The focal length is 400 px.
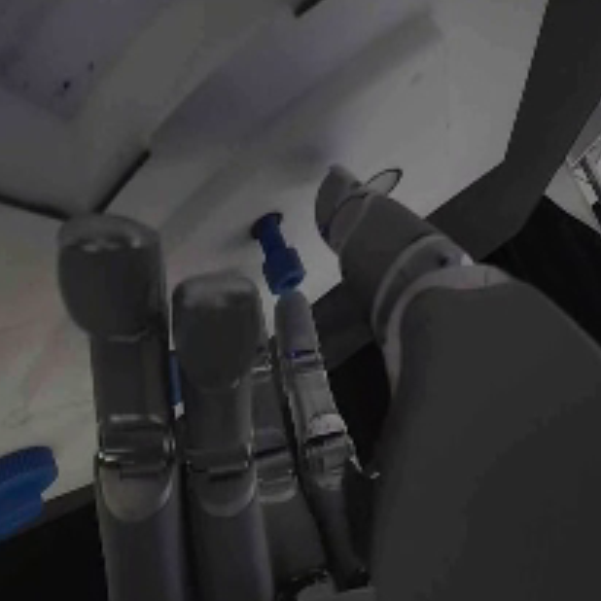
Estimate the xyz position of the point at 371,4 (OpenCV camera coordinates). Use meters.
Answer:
(0.013, -0.054, 0.080)

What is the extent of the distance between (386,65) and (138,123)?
0.223ft

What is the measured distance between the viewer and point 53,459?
19.7cm

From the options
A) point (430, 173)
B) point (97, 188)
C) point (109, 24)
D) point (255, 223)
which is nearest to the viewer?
point (109, 24)

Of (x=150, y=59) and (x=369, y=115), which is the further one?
(x=369, y=115)

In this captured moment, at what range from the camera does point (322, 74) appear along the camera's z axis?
92 millimetres

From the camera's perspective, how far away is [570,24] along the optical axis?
0.126m

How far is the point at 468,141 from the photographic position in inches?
6.95

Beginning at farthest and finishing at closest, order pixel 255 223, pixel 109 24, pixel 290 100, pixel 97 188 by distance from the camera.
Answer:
pixel 255 223 → pixel 290 100 → pixel 97 188 → pixel 109 24

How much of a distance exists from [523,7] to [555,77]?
0.279 feet

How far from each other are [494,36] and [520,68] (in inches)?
1.60

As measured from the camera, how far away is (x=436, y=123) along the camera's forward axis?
14.4 centimetres

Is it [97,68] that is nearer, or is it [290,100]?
[97,68]

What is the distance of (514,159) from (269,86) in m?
0.228

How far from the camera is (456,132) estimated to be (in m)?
0.162

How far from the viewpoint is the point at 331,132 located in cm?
11.4

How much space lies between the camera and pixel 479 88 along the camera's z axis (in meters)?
0.139

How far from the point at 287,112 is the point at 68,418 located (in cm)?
15.9

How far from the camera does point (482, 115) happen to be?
0.161 metres

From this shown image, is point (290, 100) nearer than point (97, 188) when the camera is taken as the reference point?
No

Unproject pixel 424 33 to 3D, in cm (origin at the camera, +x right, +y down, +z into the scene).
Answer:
(3.1, -6.0, 9.6)

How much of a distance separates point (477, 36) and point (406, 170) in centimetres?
6.3

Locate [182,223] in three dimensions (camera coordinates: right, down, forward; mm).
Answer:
(-35, -18, 115)
